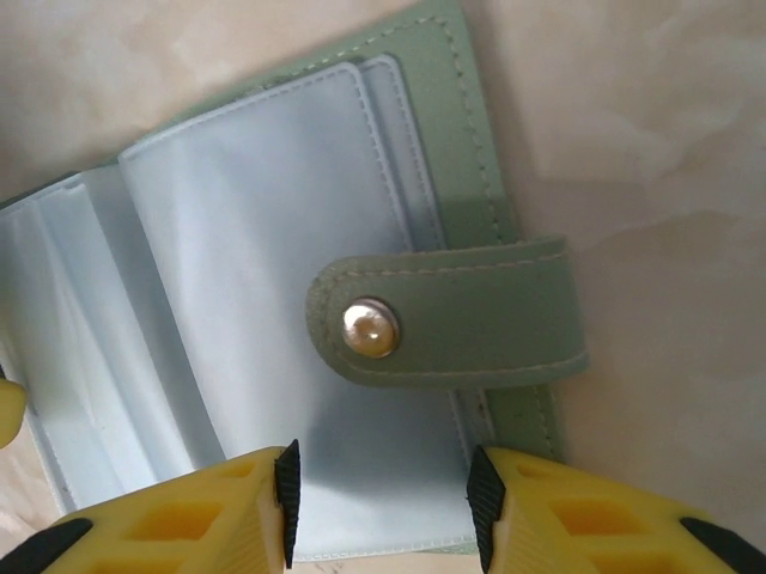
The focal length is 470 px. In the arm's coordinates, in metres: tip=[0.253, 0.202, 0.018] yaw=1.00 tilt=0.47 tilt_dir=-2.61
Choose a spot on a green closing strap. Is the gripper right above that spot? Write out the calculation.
Green closing strap: pixel (487, 316)
Spot straight below the gripper: (392, 461)
Gap right in the picture ≈ 0.019 m
Gap up in the picture ≈ 0.036 m
Picture right, in the arm's axes = (cos(yaw), sin(yaw)) = (cos(1.00), sin(1.00)) = (0.540, 0.841)
Picture up, in the arm's axes = (-sin(yaw), cos(yaw)) = (-0.841, 0.540)
Move = gap right · picture right + gap up · picture up = 0.019 · (0.540, 0.841) + 0.036 · (-0.841, 0.540) = (-0.020, 0.035) m
Target = tip + move = (0.253, 0.202) + (-0.020, 0.035) = (0.233, 0.237) m
Distance to move = √((-0.020)² + 0.035²) = 0.040 m
Lined up (within 0.02 m)? 0.040 ≥ 0.02, so no
